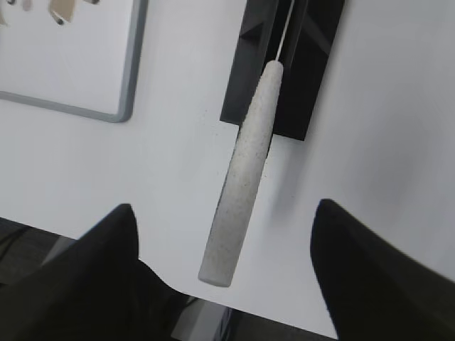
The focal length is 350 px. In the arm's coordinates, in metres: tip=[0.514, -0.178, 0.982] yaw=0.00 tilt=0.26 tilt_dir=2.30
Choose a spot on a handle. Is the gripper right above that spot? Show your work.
Handle: pixel (241, 178)
Where the gripper would land: (243, 181)
Gap right in the picture ≈ -0.001 m
Gap up in the picture ≈ 0.001 m
Picture right, in the arm's axes = (cos(yaw), sin(yaw)) = (cos(0.00), sin(0.00)) = (1.000, 0.000)
Picture up, in the arm's axes = (-sin(yaw), cos(yaw)) = (0.000, 1.000)
Move = gap right × picture right + gap up × picture up = -0.001 × (1.000, 0.000) + 0.001 × (0.000, 1.000) = (-0.001, 0.001) m
Goal = tip + move = (0.514, -0.178) + (-0.001, 0.001) = (0.513, -0.177) m
Length of the move = √((-0.001)² + 0.001²) = 0.001 m
Lined up (within 0.02 m)? 0.001 < 0.02, so yes
